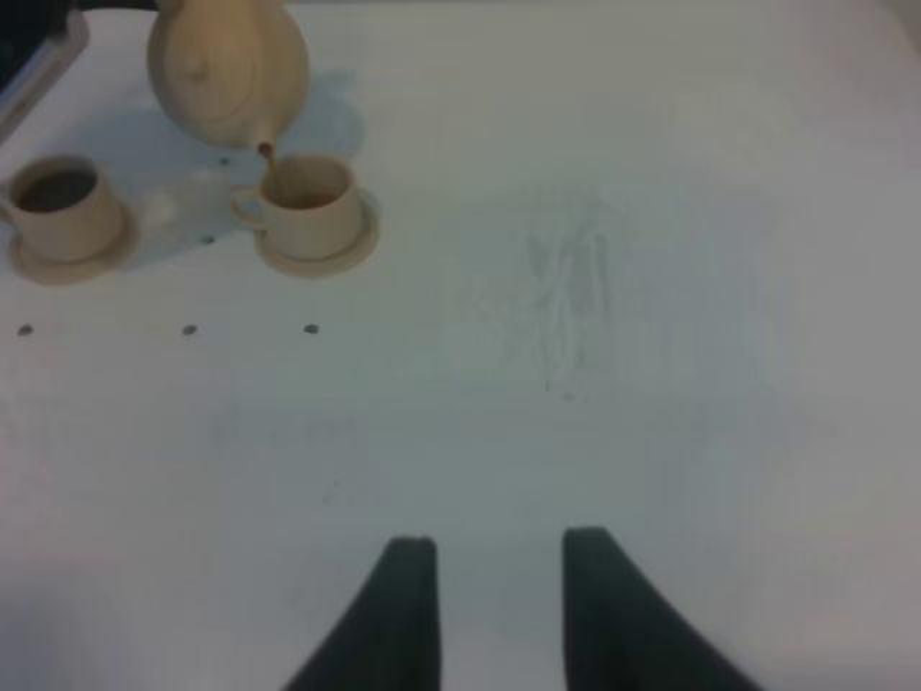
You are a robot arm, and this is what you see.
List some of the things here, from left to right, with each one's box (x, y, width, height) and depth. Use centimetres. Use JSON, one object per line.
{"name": "beige cup", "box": [0, 157, 125, 106], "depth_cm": 48.9}
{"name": "beige saucer", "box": [9, 207, 129, 79], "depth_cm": 50.6}
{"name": "beige cup", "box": [232, 157, 134, 105], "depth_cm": 47.2}
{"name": "beige saucer", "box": [255, 203, 125, 75], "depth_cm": 51.6}

